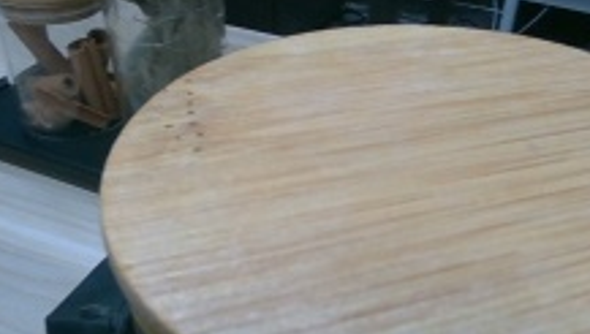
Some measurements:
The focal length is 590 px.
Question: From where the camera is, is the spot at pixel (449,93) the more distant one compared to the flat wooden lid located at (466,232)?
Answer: Yes.

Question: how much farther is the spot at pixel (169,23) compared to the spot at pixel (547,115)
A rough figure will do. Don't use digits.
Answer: Two hundred thirty-nine millimetres.

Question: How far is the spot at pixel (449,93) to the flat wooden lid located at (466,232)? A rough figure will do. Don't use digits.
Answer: Thirty millimetres.

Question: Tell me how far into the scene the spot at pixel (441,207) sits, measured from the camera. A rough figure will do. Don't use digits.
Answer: Sixty-seven millimetres.

